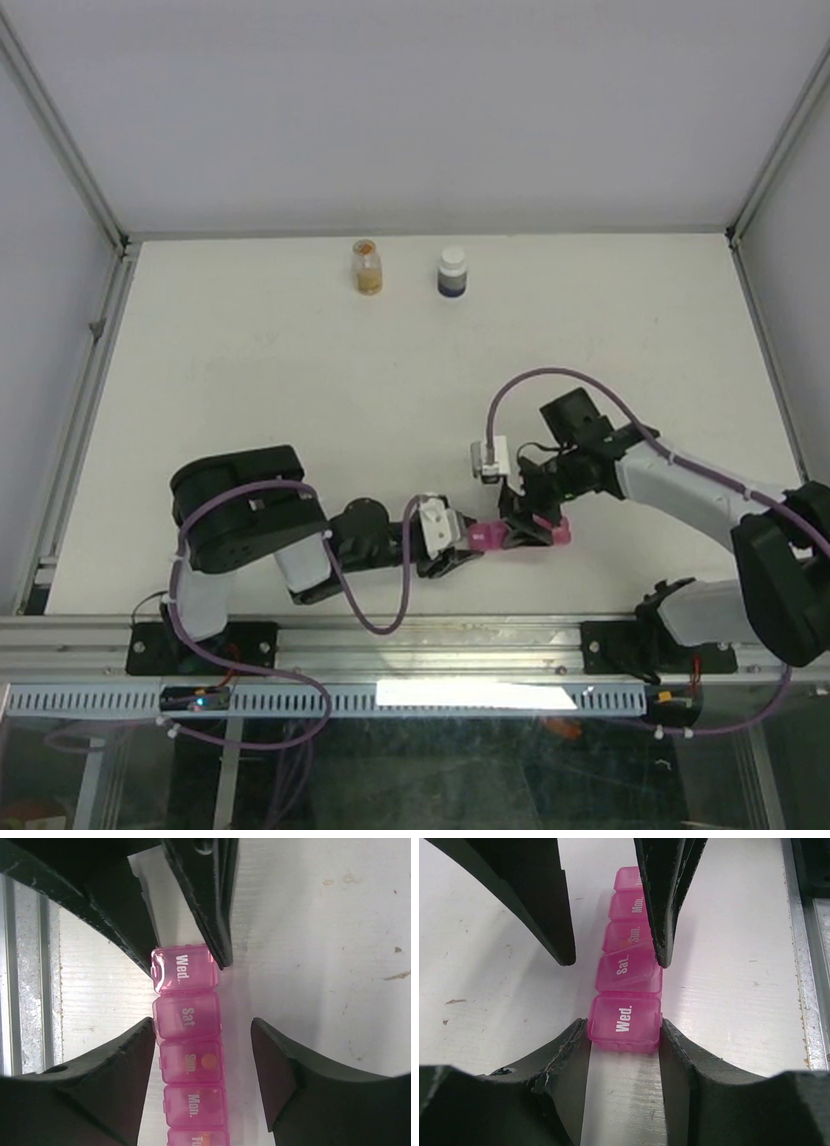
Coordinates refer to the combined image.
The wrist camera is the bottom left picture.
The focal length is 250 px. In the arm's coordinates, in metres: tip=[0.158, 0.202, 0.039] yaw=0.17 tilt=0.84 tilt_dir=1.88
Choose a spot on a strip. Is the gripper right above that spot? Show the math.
Strip: at (187, 1050)
Going straight down, the gripper lands at: (204, 1023)
Offset right in the picture ≈ -0.010 m
Offset up in the picture ≈ -0.018 m
Picture right, in the arm's axes = (cos(yaw), sin(yaw)) = (cos(0.17), sin(0.17)) = (0.986, 0.169)
Picture up, in the arm's axes = (-sin(yaw), cos(yaw)) = (-0.169, 0.986)
Move = offset right × picture right + offset up × picture up = -0.010 × (0.986, 0.169) + (-0.018) × (-0.169, 0.986) = (-0.007, -0.019) m
New position = tip + move = (0.158, 0.202) + (-0.007, -0.019) = (0.151, 0.183) m
Distance to move = √((-0.007)² + (-0.019)²) = 0.02025 m
Lined up (within 0.02 m)? 0.02025 ≥ 0.02, so no
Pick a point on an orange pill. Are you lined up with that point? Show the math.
Orange pill: at (209, 1060)
Going straight down, the gripper lands at: (204, 1023)
Offset right in the picture ≈ 0.003 m
Offset up in the picture ≈ -0.023 m
Picture right, in the arm's axes = (cos(yaw), sin(yaw)) = (cos(0.17), sin(0.17)) = (0.986, 0.169)
Picture up, in the arm's axes = (-sin(yaw), cos(yaw)) = (-0.169, 0.986)
Move = offset right × picture right + offset up × picture up = 0.003 × (0.986, 0.169) + (-0.023) × (-0.169, 0.986) = (0.007, -0.022) m
New position = tip + move = (0.158, 0.202) + (0.007, -0.022) = (0.165, 0.180) m
Distance to move = √(0.007² + (-0.022)²) = 0.023 m
Lined up (within 0.02 m)? 0.023 ≥ 0.02, so no
